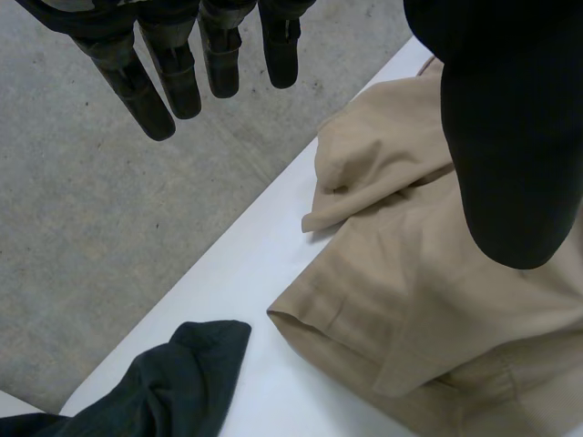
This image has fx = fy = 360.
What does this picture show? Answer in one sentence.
Black robotic fingers hang above a white surface with a tan garment and a dark piece of cloth on it, beside a grey concrete floor.
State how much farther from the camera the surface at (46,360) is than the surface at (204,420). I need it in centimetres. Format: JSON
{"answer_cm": 29.9}
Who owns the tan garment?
The photo doesn't show who owns it, so I can't tell.
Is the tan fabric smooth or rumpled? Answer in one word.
Rumpled
